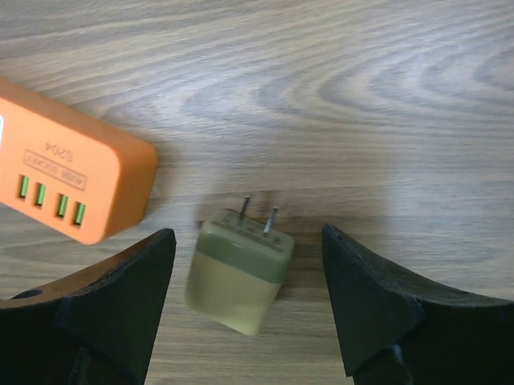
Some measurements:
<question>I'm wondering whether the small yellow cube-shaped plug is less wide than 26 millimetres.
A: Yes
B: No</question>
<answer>B</answer>
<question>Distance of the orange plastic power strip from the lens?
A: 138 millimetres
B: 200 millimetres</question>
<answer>A</answer>
